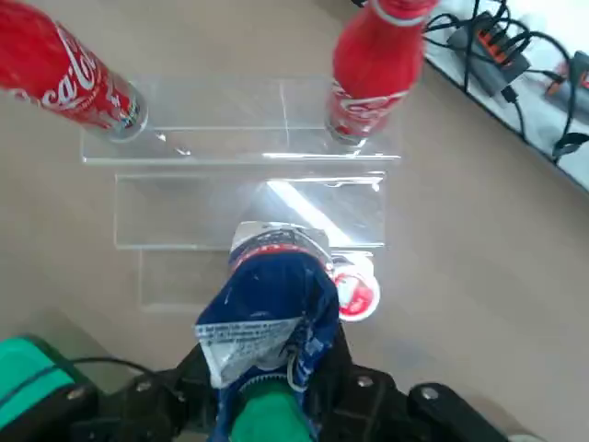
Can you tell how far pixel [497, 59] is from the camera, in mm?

It's 441 millimetres away.

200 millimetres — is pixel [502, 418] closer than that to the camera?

No.

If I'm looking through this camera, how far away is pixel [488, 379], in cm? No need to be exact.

46 centimetres, roughly.

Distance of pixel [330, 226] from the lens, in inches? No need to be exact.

Pixel [330, 226] sits about 18 inches away.

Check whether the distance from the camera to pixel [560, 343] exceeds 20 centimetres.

Yes.

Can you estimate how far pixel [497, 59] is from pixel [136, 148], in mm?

It comes to 436 millimetres.

